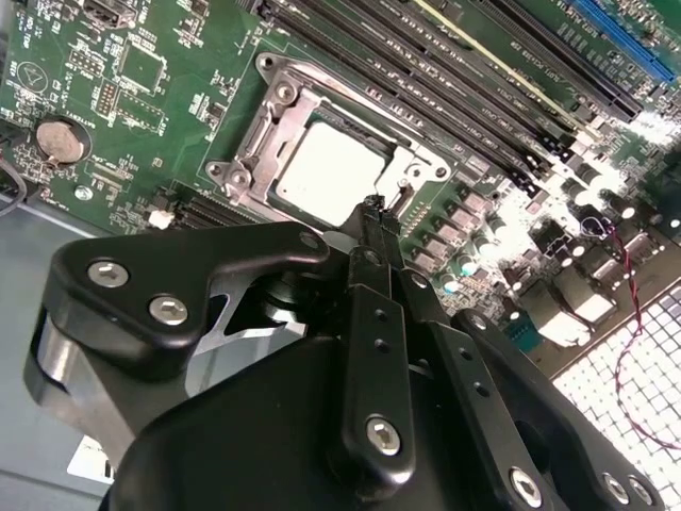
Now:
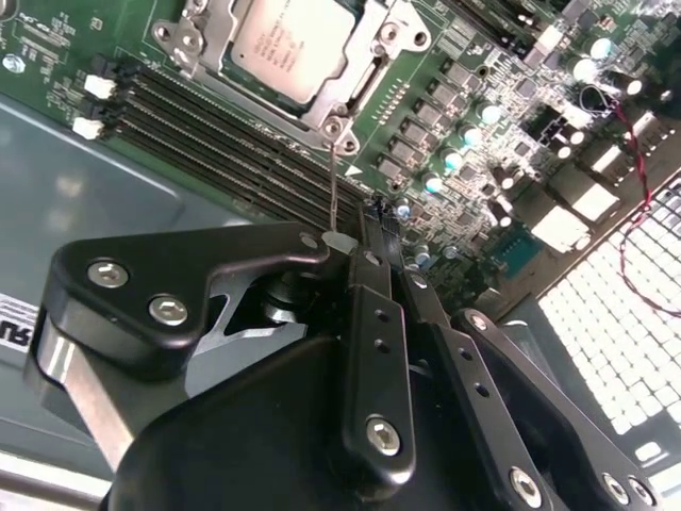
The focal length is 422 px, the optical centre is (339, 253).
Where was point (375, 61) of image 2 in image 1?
[401, 191]
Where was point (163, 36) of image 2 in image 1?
[214, 171]
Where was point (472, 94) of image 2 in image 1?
[486, 213]
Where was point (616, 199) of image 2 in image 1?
[613, 304]
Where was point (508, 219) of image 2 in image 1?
[516, 314]
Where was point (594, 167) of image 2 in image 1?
[593, 275]
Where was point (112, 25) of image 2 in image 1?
[170, 163]
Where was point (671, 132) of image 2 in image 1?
[661, 248]
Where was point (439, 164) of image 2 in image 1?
[456, 267]
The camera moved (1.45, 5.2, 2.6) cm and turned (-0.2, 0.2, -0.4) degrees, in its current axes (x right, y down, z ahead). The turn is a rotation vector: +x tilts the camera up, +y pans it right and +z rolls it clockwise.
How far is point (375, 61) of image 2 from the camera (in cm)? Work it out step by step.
Match in image 1: (401, 191)
Lens distortion: small
Corrected for the turn = (401, 191) rotated by (0.2, -0.2, 0.4) degrees = (400, 190)
Shift in y = 190 − 61 = 129 px
Pixels from centre = 190 − 253 = -63 px
Depth = (focal length × move down − pixels from centre × move ahead) / shift = (422 × 5.2 − (-63) × 2.6) / 129 = (2194.4 − (-163.8)) / 129 = 2358.2 / 129 = 18.3 cm
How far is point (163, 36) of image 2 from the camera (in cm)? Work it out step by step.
Match in image 1: (214, 171)
Lens distortion: small
Corrected for the turn = (214, 171) rotated by (0.2, -0.2, 0.4) degrees = (213, 169)
Shift in y = 169 − 36 = 133 px
Pixels from centre = 169 − 253 = -84 px
Depth = (focal length × move down − pixels from centre × move ahead) / shift = (422 × 5.2 − (-84) × 2.6) / 133 = (2194.4 − (-218.4)) / 133 = 2412.8 / 133 = 18.1 cm
